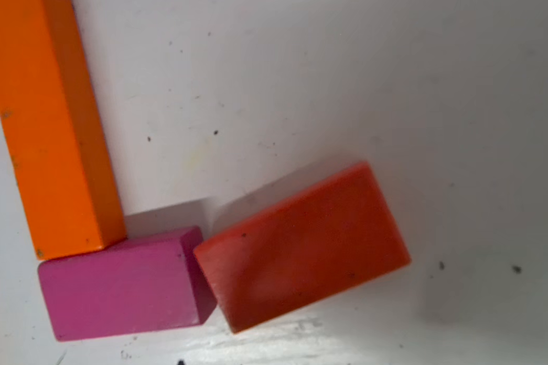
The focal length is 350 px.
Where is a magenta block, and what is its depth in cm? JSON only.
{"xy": [133, 288], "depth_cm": 12.0}
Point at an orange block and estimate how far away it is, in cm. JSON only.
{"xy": [24, 17], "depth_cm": 11.4}
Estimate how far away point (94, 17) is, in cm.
12.3
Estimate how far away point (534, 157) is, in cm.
10.1
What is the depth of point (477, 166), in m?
0.105
